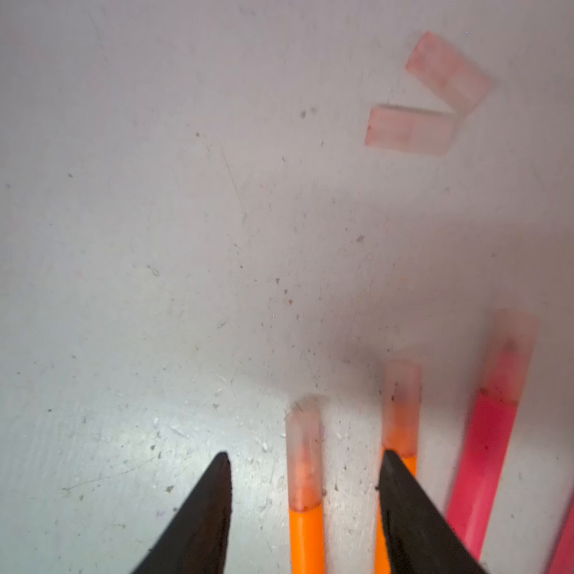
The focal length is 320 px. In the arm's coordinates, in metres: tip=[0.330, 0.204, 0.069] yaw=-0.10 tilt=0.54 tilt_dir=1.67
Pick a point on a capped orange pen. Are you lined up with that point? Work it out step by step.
Capped orange pen: pixel (306, 531)
Spot straight below the gripper: (310, 408)
Error right in the picture ≈ 0.000 m
Error up in the picture ≈ -0.046 m
Picture right, in the arm's axes = (cos(yaw), sin(yaw)) = (cos(-0.10), sin(-0.10)) = (0.995, -0.100)
Picture up, in the arm's axes = (-sin(yaw), cos(yaw)) = (0.100, 0.995)
Move = error right × picture right + error up × picture up = 0.000 × (0.995, -0.100) + (-0.046) × (0.100, 0.995) = (-0.005, -0.046) m
New position = tip + move = (0.330, 0.204) + (-0.005, -0.046) = (0.325, 0.158) m
Length of the move = √((-0.005)² + (-0.046)²) = 0.046 m
Lined up (within 0.02 m)? 0.046 ≥ 0.02, so no
